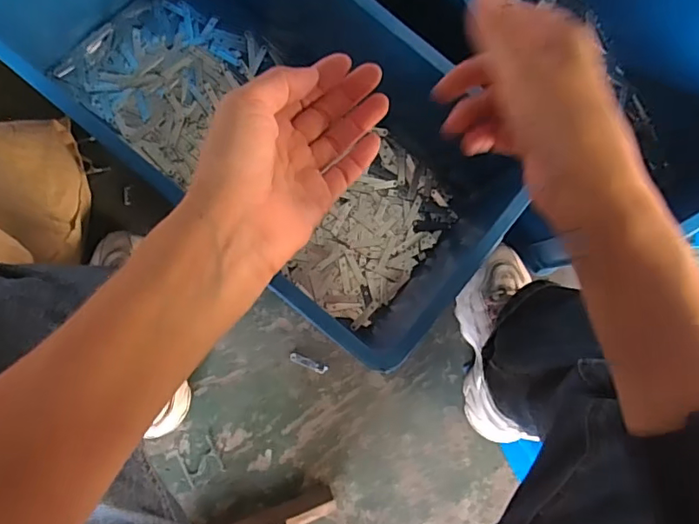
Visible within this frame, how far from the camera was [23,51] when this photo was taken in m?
0.633

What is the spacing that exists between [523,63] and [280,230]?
0.128m

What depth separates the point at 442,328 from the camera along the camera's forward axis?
0.746 metres

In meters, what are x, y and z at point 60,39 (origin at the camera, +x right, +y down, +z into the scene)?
(-0.382, -0.294, 0.684)

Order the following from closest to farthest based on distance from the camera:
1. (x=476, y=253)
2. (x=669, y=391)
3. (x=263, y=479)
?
1. (x=669, y=391)
2. (x=476, y=253)
3. (x=263, y=479)

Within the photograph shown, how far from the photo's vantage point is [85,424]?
200 mm

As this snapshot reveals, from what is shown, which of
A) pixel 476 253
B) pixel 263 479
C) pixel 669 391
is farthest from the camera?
pixel 263 479

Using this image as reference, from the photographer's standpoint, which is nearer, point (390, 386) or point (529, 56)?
point (529, 56)

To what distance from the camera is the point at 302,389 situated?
0.716 metres

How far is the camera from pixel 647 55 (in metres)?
0.766

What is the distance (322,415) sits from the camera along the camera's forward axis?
0.714m

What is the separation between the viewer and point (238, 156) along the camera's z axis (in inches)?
8.83

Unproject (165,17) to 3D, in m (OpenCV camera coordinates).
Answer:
(-0.261, -0.346, 0.743)

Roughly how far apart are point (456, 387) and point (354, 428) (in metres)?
0.151

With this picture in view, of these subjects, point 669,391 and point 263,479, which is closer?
point 669,391

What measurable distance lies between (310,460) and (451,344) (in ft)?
0.811

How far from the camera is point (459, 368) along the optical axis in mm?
744

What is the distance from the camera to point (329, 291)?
28.40 inches

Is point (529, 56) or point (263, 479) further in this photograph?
point (263, 479)

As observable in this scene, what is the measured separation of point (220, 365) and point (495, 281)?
37.9cm

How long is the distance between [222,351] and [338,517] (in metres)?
0.267

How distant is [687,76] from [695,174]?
134 millimetres

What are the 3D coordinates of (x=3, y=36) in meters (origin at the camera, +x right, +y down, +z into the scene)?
(-0.398, -0.258, 0.591)
